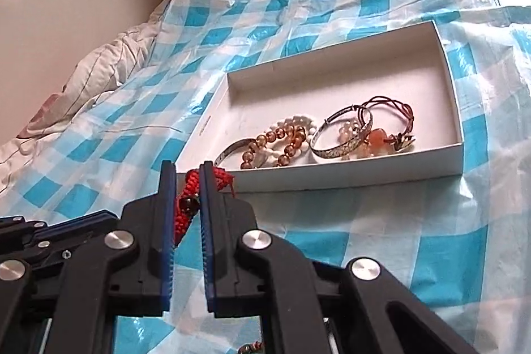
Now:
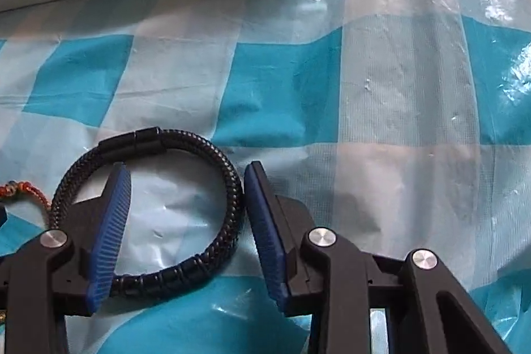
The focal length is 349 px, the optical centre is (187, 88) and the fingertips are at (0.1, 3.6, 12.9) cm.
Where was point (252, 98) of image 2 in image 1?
[431, 275]
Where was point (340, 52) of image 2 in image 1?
[486, 244]
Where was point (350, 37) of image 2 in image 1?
[492, 233]
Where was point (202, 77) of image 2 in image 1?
[399, 263]
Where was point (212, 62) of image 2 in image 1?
[405, 252]
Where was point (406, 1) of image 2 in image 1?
[526, 201]
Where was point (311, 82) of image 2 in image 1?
[467, 263]
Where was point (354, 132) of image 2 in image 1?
[489, 294]
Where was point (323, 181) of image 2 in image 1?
[471, 324]
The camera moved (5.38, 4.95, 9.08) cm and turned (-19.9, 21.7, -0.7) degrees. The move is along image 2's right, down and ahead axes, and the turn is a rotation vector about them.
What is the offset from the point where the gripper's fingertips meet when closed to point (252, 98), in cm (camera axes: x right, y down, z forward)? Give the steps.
Same point in image 1: (431, 275)
Lens distortion: too large to triangulate
Estimated depth ≈ 15.0 cm
Right of the camera = (x - centre x) * depth / focal length = (252 - 187) * 15.0 / 349 = 2.8 cm
Down from the camera = (y - centre y) * depth / focal length = (98 - 88) * 15.0 / 349 = 0.4 cm
From the fingertips = (right, down, depth) - fingertips = (2.8, 0.4, 15.0) - (0.1, 3.6, 12.9) = (2.7, -3.2, 2.1) cm
Between the fingers? no
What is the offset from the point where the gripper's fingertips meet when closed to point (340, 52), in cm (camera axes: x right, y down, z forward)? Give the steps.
Same point in image 1: (486, 244)
Lens distortion: too large to triangulate
Estimated depth ≈ 13.2 cm
Right of the camera ≈ 6.2 cm
Down from the camera ≈ -1.5 cm
From the fingertips = (right, down, depth) - fingertips = (6.2, -1.5, 13.2) - (0.1, 3.6, 12.9) = (6.1, -5.1, 0.3) cm
Between the fingers? no
